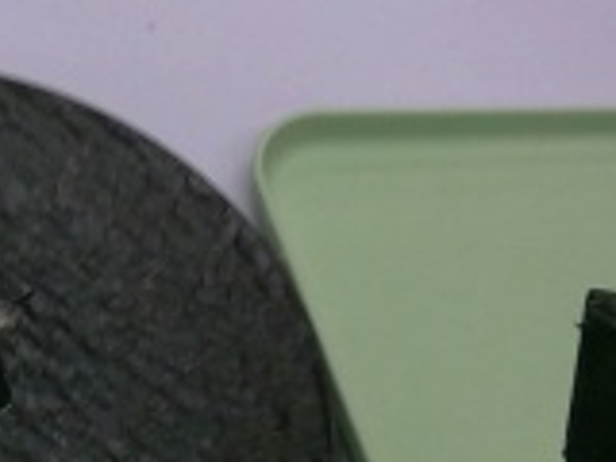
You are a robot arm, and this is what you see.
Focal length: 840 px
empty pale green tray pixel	590,205
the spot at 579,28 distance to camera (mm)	421
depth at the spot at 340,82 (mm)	336
